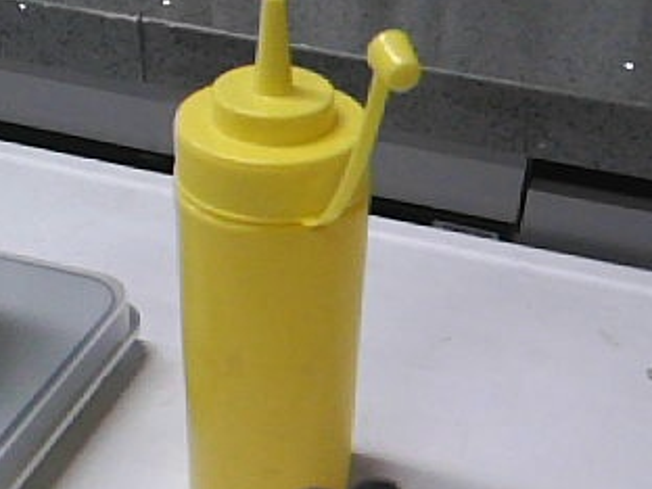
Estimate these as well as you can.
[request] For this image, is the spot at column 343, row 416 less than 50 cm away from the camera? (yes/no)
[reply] Yes.
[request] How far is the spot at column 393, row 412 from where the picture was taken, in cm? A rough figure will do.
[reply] Roughly 45 cm from the viewpoint.
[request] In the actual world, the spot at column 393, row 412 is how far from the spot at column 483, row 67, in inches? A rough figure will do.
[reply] Roughly 8 in in a straight line.
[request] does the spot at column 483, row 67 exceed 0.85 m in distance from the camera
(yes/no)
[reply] No.
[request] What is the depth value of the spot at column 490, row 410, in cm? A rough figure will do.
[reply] Somewhere near 46 cm.
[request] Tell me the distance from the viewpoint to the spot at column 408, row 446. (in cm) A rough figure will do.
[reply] It's about 44 cm away.
